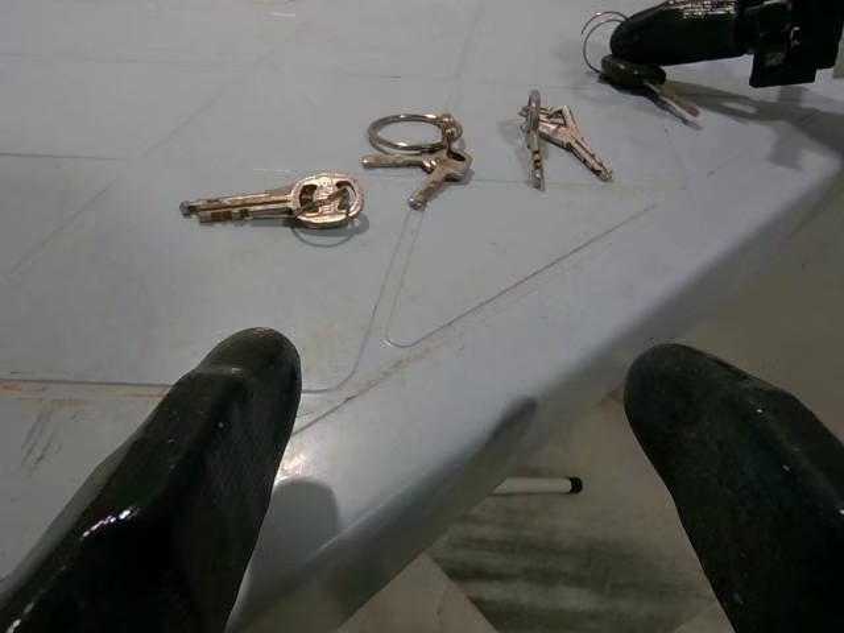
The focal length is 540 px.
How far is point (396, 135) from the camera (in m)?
0.243
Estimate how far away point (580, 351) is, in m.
0.153
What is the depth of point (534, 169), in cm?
22.5
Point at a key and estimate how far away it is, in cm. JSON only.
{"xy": [323, 201], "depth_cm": 18.7}
